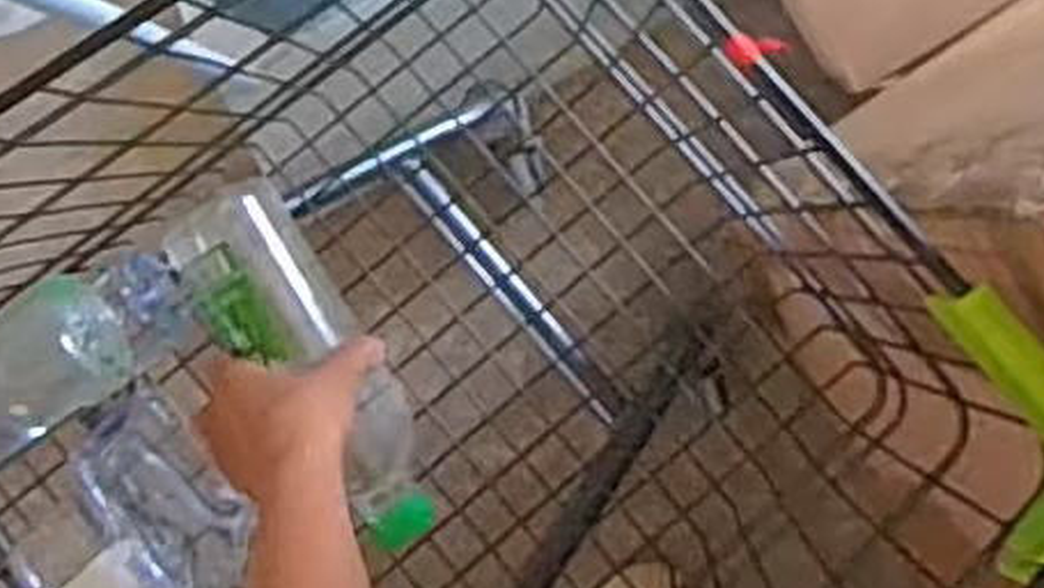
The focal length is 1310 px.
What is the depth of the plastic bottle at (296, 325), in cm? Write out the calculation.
Edge pixels: (205, 200), (420, 538)
Real span ≈ 21.0 cm
Span in pixels = √((420 - 205)² + (538 - 200)²) = 401 px
Distance from the camera = focal length · real span / span in pixels = 1310 · 21.0 / 401 = 68.6 cm
